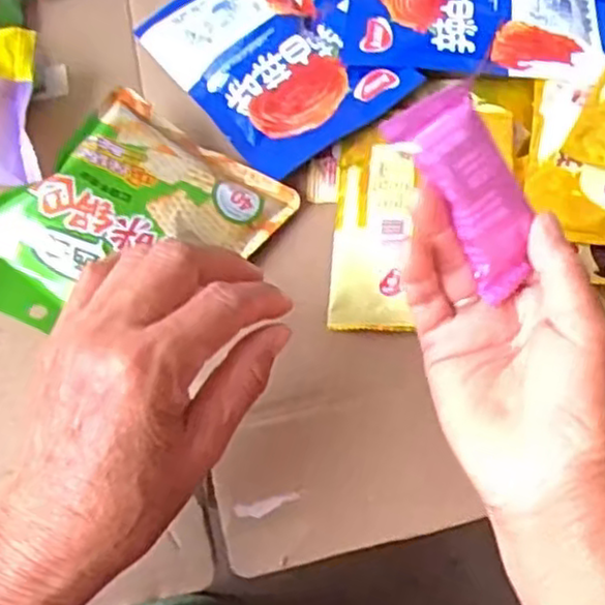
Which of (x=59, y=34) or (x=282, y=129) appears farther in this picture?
(x=59, y=34)

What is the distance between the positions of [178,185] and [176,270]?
122 millimetres

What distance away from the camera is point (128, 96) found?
437 millimetres

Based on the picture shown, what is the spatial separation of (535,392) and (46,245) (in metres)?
0.25

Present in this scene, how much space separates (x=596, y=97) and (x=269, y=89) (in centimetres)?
19.7

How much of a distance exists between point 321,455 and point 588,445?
0.438ft

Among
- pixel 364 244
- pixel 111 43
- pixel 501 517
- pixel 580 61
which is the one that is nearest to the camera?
pixel 501 517

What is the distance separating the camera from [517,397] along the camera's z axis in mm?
304

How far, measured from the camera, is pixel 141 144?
408mm

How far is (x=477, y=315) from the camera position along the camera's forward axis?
0.33 m

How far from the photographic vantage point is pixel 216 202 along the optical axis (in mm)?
406

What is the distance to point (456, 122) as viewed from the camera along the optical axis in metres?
0.29

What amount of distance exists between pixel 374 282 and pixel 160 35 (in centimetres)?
23.9

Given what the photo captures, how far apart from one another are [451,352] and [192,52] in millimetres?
273

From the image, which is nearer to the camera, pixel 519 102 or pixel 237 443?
pixel 237 443

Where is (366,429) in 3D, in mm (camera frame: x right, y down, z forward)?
(32, 62, 367)

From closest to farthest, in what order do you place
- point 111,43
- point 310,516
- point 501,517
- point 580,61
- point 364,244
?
point 501,517 → point 310,516 → point 364,244 → point 580,61 → point 111,43

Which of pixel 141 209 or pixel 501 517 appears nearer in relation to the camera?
pixel 501 517

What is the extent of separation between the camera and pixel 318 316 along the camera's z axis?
15.50 inches

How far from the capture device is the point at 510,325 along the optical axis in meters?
0.33

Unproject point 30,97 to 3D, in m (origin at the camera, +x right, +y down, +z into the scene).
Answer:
(-0.164, -0.124, 0.448)

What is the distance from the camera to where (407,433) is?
364 mm

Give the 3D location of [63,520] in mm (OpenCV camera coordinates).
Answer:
(-83, 76, 268)
